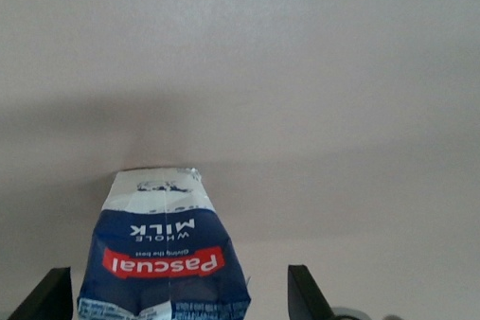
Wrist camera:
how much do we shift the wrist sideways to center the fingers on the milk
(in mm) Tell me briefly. Close to 5 millimeters to the left.
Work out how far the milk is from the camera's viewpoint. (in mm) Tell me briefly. The camera is 148 millimeters from the milk.
